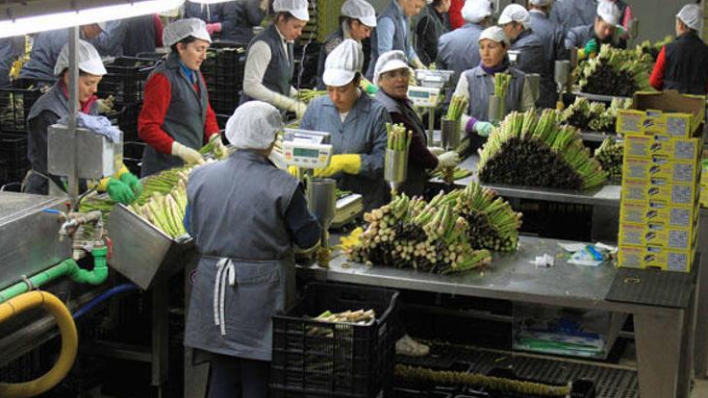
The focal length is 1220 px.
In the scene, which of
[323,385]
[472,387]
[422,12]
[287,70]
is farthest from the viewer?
[422,12]

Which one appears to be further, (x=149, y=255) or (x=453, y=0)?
(x=453, y=0)

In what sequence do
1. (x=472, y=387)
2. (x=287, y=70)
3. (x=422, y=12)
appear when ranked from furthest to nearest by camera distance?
(x=422, y=12) → (x=287, y=70) → (x=472, y=387)

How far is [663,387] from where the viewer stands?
4.72 m

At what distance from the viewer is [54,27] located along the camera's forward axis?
3.90 meters

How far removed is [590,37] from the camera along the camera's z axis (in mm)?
12156

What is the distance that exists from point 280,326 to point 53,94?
1970 mm

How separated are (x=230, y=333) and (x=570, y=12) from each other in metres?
9.17

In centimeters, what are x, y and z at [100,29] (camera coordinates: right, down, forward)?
(-202, -135, 975)

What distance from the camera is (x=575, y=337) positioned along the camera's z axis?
535cm

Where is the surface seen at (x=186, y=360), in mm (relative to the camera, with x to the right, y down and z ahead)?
(-695, 671, 5070)

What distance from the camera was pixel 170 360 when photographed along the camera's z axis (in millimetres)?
6095

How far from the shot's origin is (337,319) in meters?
4.68

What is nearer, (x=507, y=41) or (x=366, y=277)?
(x=366, y=277)

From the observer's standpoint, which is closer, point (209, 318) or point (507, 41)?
point (209, 318)

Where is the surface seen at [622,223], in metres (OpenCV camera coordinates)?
(1.13, 0.10, 5.10)

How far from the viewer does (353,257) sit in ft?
17.1

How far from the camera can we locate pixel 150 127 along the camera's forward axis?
6580 mm

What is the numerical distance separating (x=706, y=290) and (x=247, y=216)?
9.60ft

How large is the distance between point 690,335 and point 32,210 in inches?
111

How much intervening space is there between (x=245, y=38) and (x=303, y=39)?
10.1 ft

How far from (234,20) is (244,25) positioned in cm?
12

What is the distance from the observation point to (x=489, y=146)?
6.82 meters
